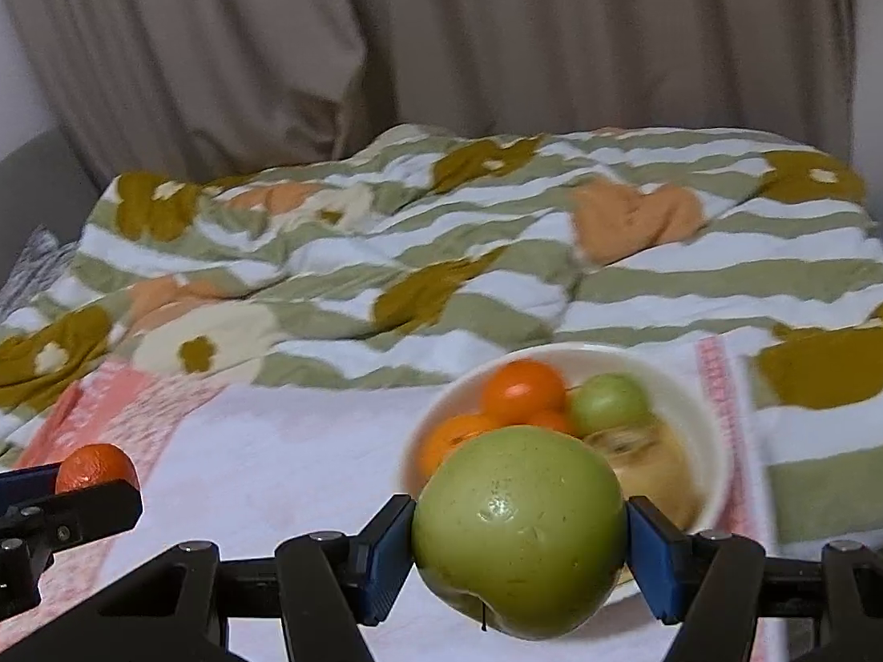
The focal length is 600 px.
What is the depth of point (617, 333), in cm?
76.5
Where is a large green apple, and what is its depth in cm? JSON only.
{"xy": [522, 518], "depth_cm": 11.5}
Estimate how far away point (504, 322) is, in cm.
75.3
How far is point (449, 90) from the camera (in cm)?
136.5
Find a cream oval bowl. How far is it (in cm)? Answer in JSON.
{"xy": [674, 403], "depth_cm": 37.6}
